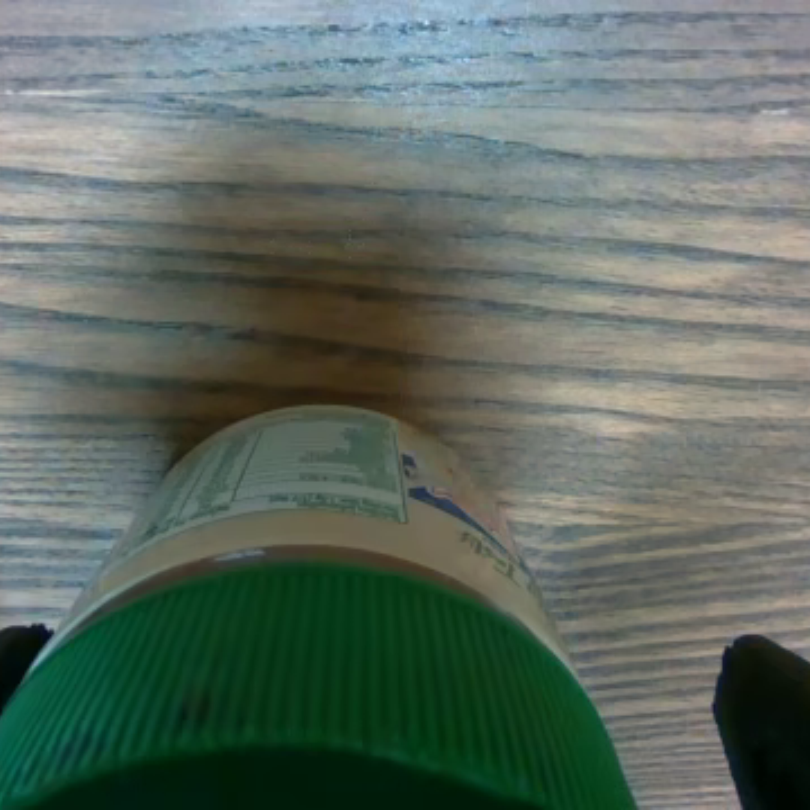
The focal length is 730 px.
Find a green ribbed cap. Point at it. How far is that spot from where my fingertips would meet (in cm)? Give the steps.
Where the fingertips would meet: at (390, 669), depth ≈ 9.5 cm
Green ribbed cap: at (291, 685), depth ≈ 5.4 cm
Forward = object depth - fingertip depth = 5.4 - 9.5 = -4.1 cm
Right of the fingertips ≈ -0.7 cm
Down from the fingertips ≈ -1.4 cm
Distance = sqrt(forward^2 + right^2 + down^2) = sqrt((-4.1)^2 + (-0.7)^2 + (-1.4)^2) = 4.4 cm
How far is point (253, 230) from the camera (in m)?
0.120
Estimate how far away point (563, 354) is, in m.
0.127
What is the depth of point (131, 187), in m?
0.117
